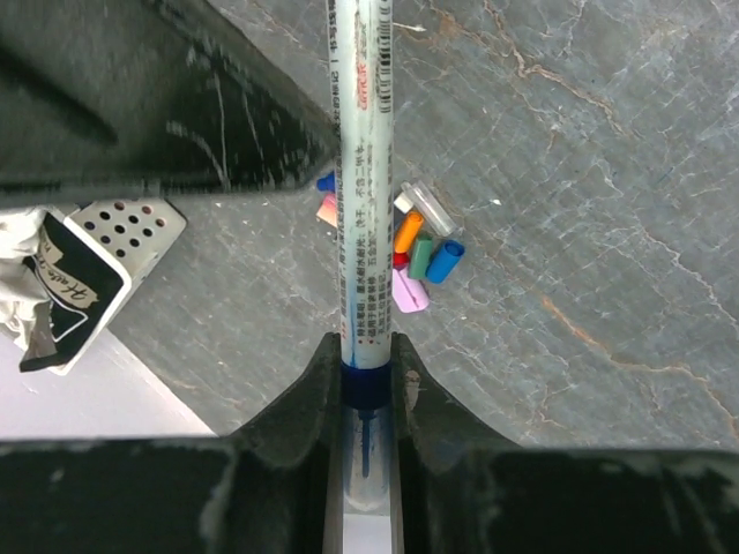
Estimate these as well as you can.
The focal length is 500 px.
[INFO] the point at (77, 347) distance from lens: 47.2 cm
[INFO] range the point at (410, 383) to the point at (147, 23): 7.5 cm
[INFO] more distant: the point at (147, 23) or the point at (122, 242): the point at (122, 242)
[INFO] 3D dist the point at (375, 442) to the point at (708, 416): 34.1 cm
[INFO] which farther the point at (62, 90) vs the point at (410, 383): the point at (410, 383)
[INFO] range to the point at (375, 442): 11.6 cm
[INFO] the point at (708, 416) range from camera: 35.0 cm
